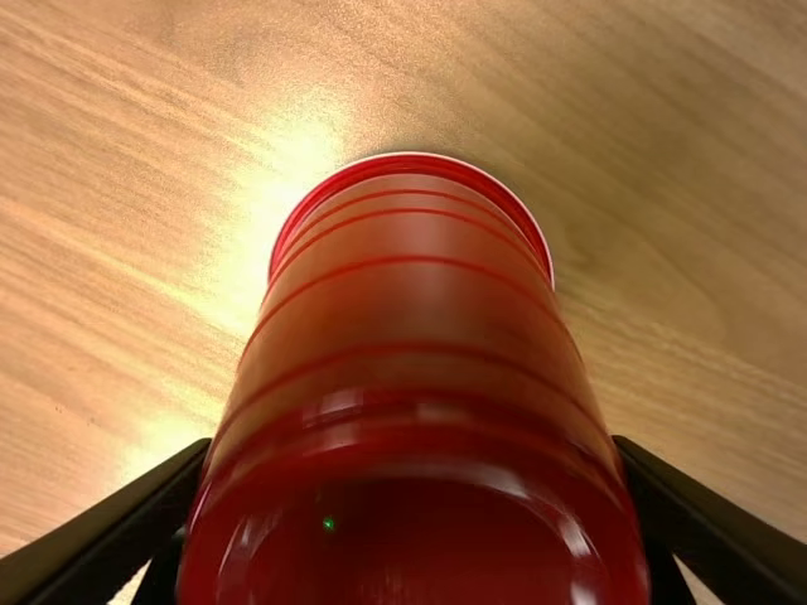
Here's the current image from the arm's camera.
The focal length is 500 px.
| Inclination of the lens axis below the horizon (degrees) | 68 |
